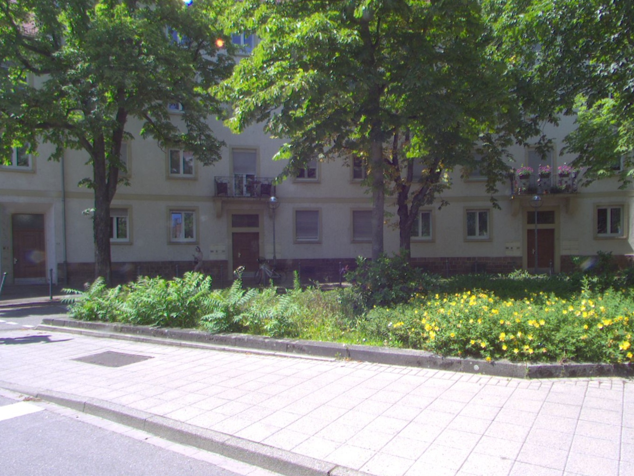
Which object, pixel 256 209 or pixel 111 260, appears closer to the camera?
pixel 111 260

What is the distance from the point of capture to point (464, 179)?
2396 centimetres

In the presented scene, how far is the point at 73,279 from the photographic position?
21.1 meters

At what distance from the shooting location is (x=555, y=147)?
29.9 feet

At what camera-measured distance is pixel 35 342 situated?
855 cm

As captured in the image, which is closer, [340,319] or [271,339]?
[271,339]

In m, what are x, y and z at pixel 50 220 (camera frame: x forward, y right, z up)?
(21.16, -11.88, 0.73)

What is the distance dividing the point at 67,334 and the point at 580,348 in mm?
9109

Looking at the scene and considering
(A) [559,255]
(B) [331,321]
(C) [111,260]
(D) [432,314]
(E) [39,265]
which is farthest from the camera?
(A) [559,255]

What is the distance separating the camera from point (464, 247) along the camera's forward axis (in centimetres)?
2394

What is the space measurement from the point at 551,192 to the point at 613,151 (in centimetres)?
345

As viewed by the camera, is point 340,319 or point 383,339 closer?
point 383,339

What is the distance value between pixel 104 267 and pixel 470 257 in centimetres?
1731

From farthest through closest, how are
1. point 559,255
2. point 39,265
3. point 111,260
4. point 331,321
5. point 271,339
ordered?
point 559,255 → point 39,265 → point 111,260 → point 331,321 → point 271,339

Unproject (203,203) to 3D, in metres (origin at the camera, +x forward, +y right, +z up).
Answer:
(23.15, -5.60, 1.60)

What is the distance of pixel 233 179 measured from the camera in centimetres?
2353

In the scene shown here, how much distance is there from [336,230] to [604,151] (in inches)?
489

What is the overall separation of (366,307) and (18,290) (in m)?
17.0

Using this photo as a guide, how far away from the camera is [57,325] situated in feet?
32.6

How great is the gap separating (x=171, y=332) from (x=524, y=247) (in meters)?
20.4

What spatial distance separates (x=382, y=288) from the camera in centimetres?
777

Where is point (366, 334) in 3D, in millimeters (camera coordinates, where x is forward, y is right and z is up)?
(6412, 698, -1309)

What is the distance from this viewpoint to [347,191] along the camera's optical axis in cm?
2428
